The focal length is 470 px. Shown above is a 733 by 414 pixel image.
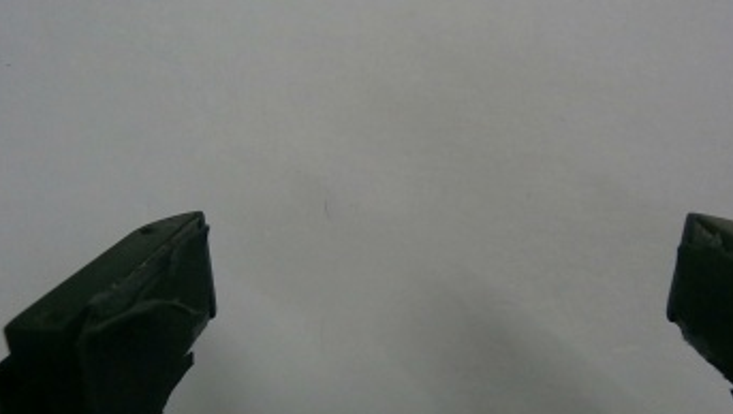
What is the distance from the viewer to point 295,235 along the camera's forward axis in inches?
6.27

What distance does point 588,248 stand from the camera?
14.7 centimetres

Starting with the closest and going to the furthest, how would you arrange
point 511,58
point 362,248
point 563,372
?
point 563,372
point 362,248
point 511,58

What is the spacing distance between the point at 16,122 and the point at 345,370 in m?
0.162

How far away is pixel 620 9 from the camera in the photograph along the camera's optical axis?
0.606 feet

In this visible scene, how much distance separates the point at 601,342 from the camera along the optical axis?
136 mm

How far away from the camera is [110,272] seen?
68mm

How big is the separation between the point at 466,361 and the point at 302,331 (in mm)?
51

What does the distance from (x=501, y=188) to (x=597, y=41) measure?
0.078m

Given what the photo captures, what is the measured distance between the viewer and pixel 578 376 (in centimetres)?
13.3

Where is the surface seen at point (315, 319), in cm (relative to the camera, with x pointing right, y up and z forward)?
(-1.6, -3.5, 14.8)

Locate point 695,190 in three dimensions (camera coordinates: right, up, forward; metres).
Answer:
(0.112, 0.005, 0.151)

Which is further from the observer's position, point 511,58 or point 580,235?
point 511,58

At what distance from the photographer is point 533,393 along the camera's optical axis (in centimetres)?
13.3

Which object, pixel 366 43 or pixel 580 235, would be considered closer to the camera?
pixel 580 235

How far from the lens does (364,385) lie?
5.46 inches

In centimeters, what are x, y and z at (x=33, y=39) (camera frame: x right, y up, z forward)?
(-14.2, 7.2, 20.7)

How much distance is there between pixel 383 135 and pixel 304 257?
0.053 metres

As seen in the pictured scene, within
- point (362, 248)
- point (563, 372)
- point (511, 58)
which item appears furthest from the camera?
point (511, 58)

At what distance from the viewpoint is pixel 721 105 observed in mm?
163

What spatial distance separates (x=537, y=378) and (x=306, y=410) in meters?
0.069

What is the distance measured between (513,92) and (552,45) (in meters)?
0.028
